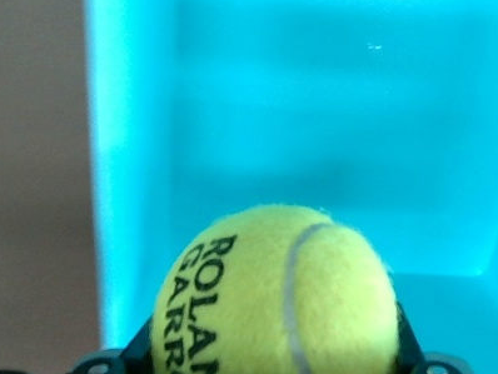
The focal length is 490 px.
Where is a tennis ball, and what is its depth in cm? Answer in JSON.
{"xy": [273, 338], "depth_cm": 10.5}
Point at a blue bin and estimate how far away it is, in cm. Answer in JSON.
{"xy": [446, 48], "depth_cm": 27.8}
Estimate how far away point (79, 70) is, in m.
0.261
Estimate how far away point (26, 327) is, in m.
0.320
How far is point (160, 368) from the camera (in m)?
0.115
